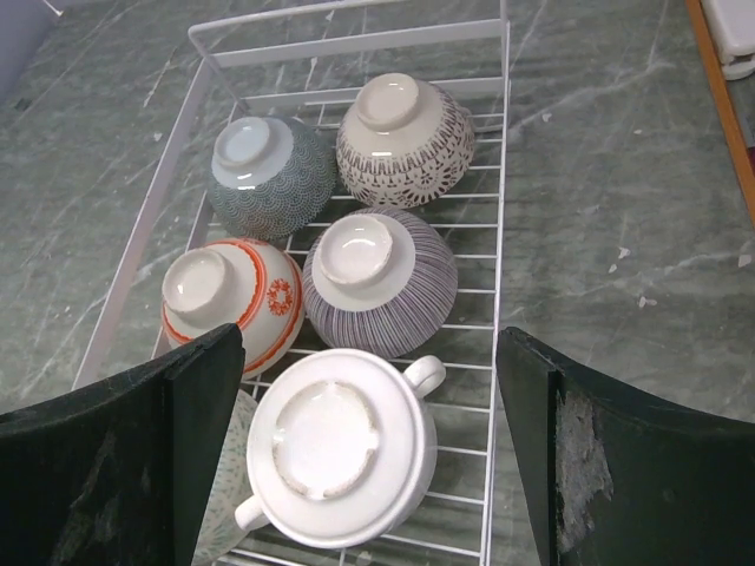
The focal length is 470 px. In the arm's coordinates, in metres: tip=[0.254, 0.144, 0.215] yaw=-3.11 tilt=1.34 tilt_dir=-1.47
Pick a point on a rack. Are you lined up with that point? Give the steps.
Rack: at (463, 409)
Spot straight below the gripper: (462, 424)
Offset right in the image: about 0.000 m
Offset up in the image: about 0.010 m
Image right, in the arm's axes = (cos(yaw), sin(yaw)) = (cos(-3.11), sin(-3.11)) = (-1.000, -0.032)
Image up, in the arm's axes = (-sin(yaw), cos(yaw)) = (0.032, -1.000)
Move = offset right * image right + offset up * image up = 0.000 * (-1.000, -0.032) + 0.010 * (0.032, -1.000) = (0.000, -0.010) m
Goal = tip + move = (0.254, 0.144) + (0.000, -0.010) = (0.254, 0.134) m
Distance to move = sqrt(0.000^2 + (-0.010)^2) = 0.010 m
Lined up (within 0.02 m)? 0.010 < 0.02, so yes
